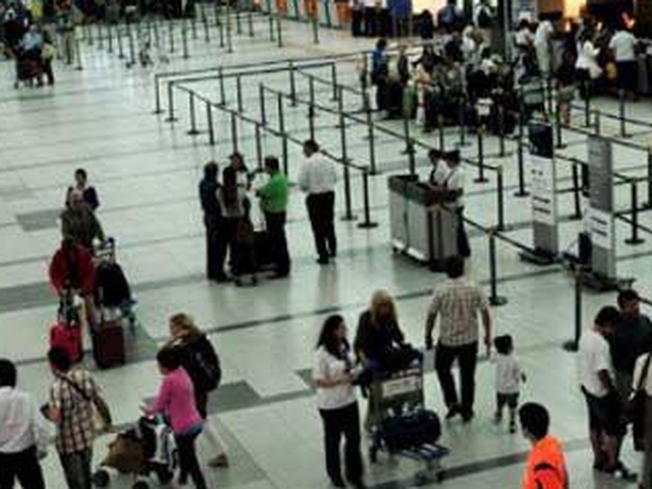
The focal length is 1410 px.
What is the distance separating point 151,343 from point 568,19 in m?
20.0

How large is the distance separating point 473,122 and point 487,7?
11.5m

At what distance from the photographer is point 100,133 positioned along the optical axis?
84.8 feet

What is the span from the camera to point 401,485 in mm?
10315

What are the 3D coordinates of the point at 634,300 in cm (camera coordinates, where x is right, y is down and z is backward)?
(222, 39, -1041)

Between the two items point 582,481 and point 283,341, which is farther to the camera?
point 283,341

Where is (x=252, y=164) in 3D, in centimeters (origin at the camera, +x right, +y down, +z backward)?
(-118, -129, -2259)

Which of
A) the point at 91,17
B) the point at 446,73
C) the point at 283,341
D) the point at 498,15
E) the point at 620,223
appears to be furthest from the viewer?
the point at 91,17

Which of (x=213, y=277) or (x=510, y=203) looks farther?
(x=510, y=203)

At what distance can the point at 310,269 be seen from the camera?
15978mm

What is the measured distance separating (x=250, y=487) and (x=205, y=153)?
13.2m

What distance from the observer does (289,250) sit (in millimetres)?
16734

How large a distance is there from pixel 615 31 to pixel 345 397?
20443 mm

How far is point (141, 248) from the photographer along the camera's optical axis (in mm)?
17318

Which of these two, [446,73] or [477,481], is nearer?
[477,481]

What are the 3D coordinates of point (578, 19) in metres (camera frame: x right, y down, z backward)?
(5.62, -5.02, -31.55)

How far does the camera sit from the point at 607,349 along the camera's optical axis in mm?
9996

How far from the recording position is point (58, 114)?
28.6 m

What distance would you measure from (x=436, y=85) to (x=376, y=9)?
14678 millimetres

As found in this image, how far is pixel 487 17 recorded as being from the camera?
111 feet

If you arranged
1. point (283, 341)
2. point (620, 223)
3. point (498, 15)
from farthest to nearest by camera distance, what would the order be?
point (498, 15)
point (620, 223)
point (283, 341)

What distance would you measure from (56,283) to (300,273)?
3294mm

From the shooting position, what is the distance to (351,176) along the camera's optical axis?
818 inches
